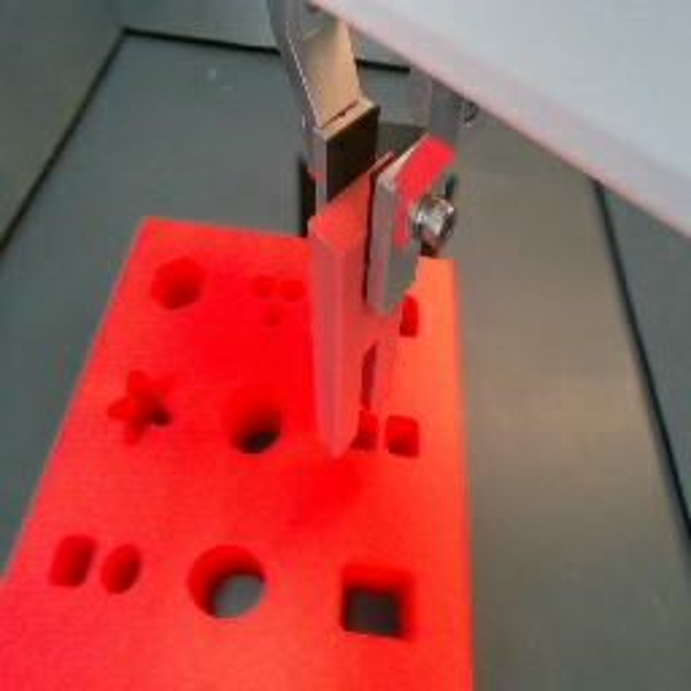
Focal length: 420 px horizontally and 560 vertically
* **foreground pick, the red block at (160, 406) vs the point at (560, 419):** The red block at (160, 406)
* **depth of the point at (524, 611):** 25 cm
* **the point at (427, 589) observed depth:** 21 cm
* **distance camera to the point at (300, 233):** 36 cm
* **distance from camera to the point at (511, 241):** 38 cm
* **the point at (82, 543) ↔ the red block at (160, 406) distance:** 7 cm
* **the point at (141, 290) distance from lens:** 28 cm
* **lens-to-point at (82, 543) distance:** 22 cm
